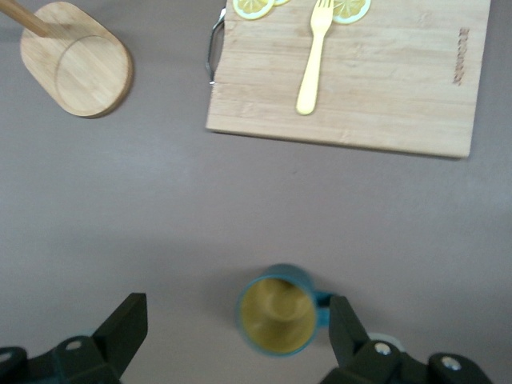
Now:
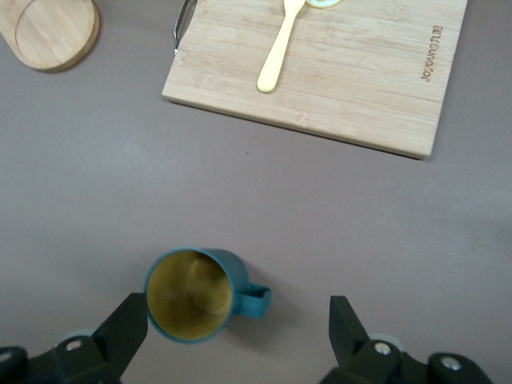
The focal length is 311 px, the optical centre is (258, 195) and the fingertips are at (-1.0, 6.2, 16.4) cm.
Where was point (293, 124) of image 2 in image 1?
[335, 142]
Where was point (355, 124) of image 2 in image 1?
[394, 135]
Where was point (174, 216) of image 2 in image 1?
[236, 237]
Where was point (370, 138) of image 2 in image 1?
[410, 147]
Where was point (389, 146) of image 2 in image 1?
[429, 153]
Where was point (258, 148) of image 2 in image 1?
[305, 166]
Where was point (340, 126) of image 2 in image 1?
[380, 138]
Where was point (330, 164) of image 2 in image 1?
[374, 174]
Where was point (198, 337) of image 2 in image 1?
[293, 350]
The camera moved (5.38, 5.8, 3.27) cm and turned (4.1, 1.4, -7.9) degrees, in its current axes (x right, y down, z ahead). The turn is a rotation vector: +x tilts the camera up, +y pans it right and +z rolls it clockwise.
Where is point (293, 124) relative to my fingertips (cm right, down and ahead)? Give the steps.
Match in image 1: (335, 142)
Lens distortion: small
Corrected for the turn = (335, 142) rotated by (-4.1, -1.4, 7.9) degrees = (331, 175)
Parallax in y = 175 − 124 = 51 px
Pixels from centre = 175 − 195 = -20 px
Depth = (focal length × move down − pixels from centre × move ahead) ÷ parallax = (311 × 5.8 − (-20) × 3.27) ÷ 51 = (1803.8 − (-65.4)) ÷ 51 = 1869.2 ÷ 51 = 36.7 cm
Right of the camera = (x − centre x) × depth ÷ focal length = (293 − 258) × 36.7 ÷ 311 = 4.1 cm
Down from the camera = (y − centre y) × depth ÷ focal length = (124 − 195) × 36.7 ÷ 311 = -8.4 cm
From the fingertips = (right, down, depth) − fingertips = (4.1, -8.4, 36.7) − (-1.0, 6.2, 16.4) = (5.1, -14.6, 20.3) cm
Would closing now pinch that exact spot? no
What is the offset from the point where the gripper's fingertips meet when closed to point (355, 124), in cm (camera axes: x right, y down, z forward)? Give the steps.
Match in image 1: (394, 135)
Lens distortion: small
Corrected for the turn = (394, 135) rotated by (-4.1, -1.4, 7.9) degrees = (389, 177)
Parallax in y = 177 − 124 = 53 px
Pixels from centre = 177 − 195 = -18 px
Depth = (focal length × move down − pixels from centre × move ahead) ÷ parallax = (311 × 5.8 − (-18) × 3.27) ÷ 53 = (1803.8 − (-58.86)) ÷ 53 = 1862.66 ÷ 53 = 35.1 cm
Right of the camera = (x − centre x) × depth ÷ focal length = (355 − 258) × 35.1 ÷ 311 = 10.9 cm
Down from the camera = (y − centre y) × depth ÷ focal length = (124 − 195) × 35.1 ÷ 311 = -8.0 cm
From the fingertips = (right, down, depth) − fingertips = (10.9, -8.0, 35.1) − (-1.0, 6.2, 16.4) = (11.9, -14.2, 18.7) cm
Would closing now pinch that exact spot? no
